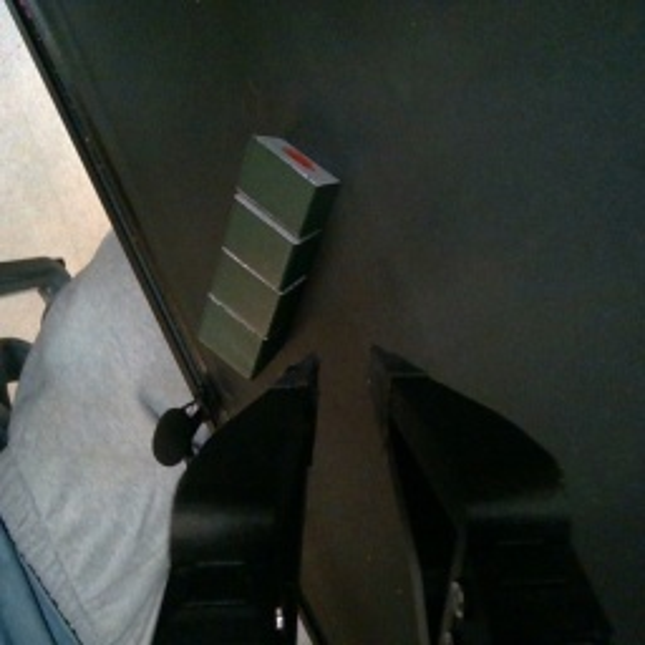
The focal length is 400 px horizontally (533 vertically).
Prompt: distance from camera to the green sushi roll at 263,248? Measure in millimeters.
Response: It's about 206 millimeters away.

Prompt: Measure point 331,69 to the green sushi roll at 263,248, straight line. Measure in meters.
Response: Around 0.078 meters.

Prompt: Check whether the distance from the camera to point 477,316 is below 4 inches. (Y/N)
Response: N

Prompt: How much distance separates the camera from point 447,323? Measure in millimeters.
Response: I'd say 217 millimeters.

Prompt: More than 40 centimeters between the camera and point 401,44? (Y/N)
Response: N

